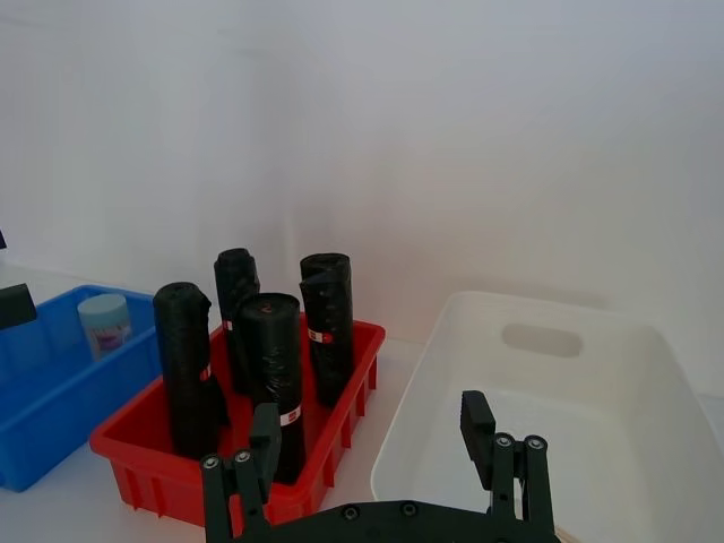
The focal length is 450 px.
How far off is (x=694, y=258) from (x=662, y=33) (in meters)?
0.217

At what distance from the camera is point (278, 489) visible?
29.7 cm

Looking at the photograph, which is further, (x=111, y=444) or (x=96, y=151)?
(x=96, y=151)

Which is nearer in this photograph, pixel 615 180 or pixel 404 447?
pixel 404 447

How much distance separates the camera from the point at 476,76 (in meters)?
0.453

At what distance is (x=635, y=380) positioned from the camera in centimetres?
41.7

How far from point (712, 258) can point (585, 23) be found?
0.861 ft

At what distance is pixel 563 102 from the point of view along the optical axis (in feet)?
1.429

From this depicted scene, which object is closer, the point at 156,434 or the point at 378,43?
the point at 156,434

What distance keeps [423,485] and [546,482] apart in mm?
274

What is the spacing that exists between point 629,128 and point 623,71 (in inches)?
2.05

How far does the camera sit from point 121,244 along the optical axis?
69.9 cm

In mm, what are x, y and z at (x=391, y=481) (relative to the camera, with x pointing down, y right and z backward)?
(141, 21, -299)

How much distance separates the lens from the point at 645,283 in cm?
47.1

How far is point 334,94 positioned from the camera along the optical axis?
50.8 centimetres

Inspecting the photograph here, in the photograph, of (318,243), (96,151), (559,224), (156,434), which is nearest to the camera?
(156,434)

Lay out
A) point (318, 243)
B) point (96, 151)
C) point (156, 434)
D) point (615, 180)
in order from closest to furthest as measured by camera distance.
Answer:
point (156, 434), point (615, 180), point (318, 243), point (96, 151)

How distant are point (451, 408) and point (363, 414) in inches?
3.59

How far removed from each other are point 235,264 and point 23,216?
55.3cm

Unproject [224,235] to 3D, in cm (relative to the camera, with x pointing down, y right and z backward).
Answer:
(-5.1, -19.2, -63.1)

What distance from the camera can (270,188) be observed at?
1.902 ft

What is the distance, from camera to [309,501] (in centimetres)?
32.0

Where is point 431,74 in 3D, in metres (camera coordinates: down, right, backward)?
(-0.208, 0.075, -0.467)
